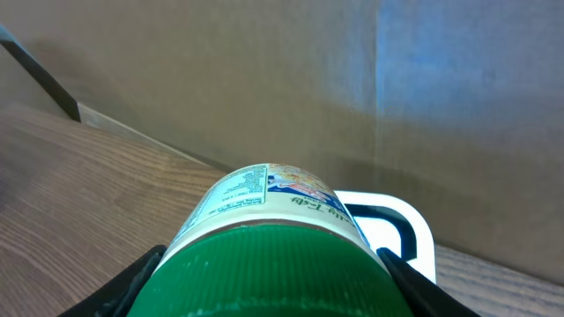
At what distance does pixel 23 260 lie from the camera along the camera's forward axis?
29.0cm

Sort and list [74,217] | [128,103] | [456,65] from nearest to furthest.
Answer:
[456,65] → [74,217] → [128,103]

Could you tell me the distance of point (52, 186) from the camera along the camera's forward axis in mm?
364

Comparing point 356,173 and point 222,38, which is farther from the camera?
point 356,173

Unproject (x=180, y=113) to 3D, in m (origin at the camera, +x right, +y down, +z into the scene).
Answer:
(-0.106, -0.047, 0.304)

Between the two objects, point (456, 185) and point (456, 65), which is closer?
point (456, 65)

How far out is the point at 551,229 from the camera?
0.153m

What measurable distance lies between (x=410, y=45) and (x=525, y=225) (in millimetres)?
127

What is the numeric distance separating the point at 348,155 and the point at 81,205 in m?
0.309

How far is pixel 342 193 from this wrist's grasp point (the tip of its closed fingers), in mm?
62

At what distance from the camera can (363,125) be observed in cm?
17.2

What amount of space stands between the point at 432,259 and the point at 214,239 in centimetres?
10.0

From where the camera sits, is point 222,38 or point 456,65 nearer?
point 456,65

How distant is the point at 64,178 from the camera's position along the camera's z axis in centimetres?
37.0

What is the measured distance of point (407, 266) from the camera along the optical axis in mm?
75

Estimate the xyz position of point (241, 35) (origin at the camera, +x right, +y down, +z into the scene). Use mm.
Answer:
(-23, -74, 173)

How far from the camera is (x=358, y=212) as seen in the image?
14.2 cm

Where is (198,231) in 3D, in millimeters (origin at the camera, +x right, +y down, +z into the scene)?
(-22, 20, 76)

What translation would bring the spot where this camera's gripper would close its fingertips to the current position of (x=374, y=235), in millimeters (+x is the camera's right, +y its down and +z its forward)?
(46, 3, 41)

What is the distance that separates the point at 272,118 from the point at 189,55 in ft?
0.264

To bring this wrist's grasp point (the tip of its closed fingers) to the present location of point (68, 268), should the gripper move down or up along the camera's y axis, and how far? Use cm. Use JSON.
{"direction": "down", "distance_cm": 7.1}

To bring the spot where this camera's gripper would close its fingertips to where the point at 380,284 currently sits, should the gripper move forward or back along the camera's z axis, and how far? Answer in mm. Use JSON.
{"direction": "back", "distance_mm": 31}

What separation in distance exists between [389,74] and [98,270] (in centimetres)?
29.0

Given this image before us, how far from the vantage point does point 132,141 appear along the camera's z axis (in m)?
0.392

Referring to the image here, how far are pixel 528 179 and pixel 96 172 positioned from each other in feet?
1.381

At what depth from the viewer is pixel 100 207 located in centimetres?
31.7

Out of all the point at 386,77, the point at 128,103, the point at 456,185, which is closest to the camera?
the point at 386,77
